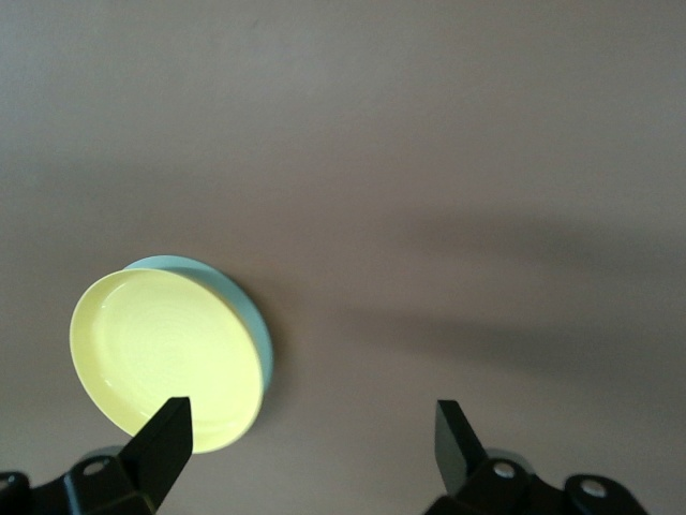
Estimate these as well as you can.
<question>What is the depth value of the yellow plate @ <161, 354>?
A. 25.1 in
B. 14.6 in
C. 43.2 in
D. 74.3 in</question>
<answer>B</answer>
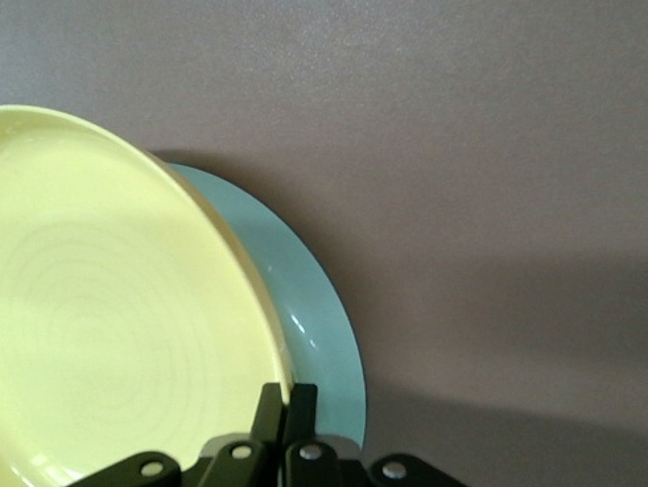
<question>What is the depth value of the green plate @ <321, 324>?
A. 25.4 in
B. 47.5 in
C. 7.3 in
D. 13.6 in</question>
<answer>C</answer>
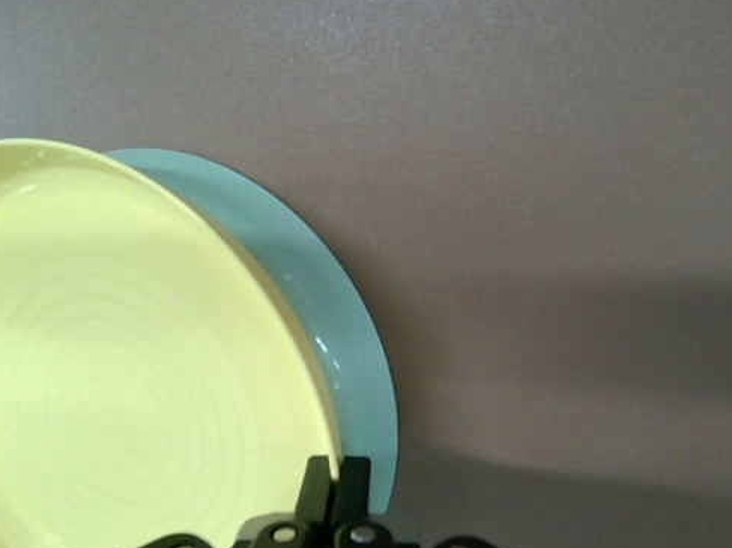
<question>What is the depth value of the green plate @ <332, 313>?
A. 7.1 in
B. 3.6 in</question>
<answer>A</answer>
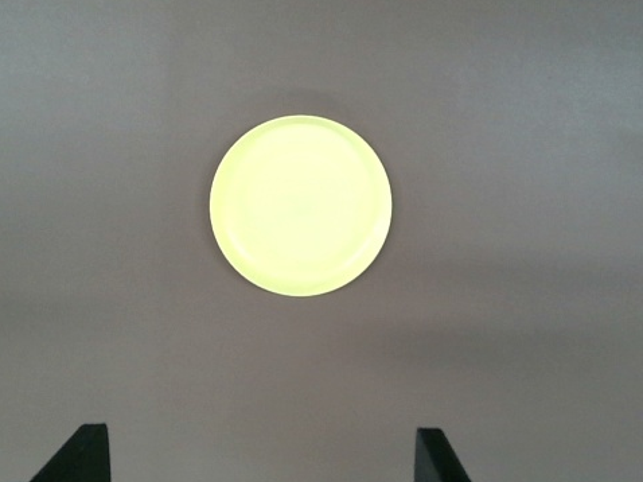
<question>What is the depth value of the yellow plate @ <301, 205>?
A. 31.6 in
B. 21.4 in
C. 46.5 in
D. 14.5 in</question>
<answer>B</answer>
